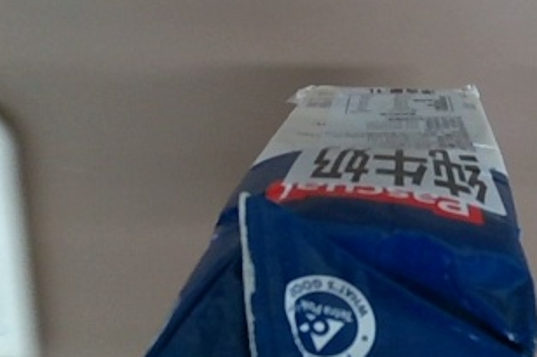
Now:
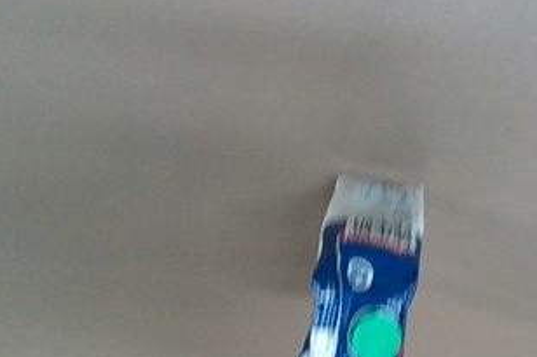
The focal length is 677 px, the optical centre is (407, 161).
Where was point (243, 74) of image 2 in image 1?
[491, 67]
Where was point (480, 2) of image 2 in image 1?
out of view
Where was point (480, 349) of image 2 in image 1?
out of view
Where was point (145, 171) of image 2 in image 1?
hidden
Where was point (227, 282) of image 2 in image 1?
hidden
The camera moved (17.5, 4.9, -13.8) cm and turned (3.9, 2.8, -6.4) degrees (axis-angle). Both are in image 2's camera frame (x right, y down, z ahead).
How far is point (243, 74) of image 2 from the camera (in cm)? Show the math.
Match in image 1: (491, 67)
Lens distortion: small
With the camera's turn undone = (491, 67) rotated by (-3.9, -2.8, 6.4) degrees = (464, 122)
Parallax in x = 464 − 243 = 221 px
Pixels from centre = 464 − 407 = 57 px
Depth = (focal length × move right − pixels from centre × move ahead) ÷ parallax = (677 × 17.5 − 57 × (-13.8)) ÷ 221 = (11847.5 − (-786.6)) ÷ 221 = 12634.1 ÷ 221 = 57.2 cm
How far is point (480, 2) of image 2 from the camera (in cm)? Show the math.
Match in image 1: out of view, so can't triangulate
Estimated depth ≈ 55.4 cm
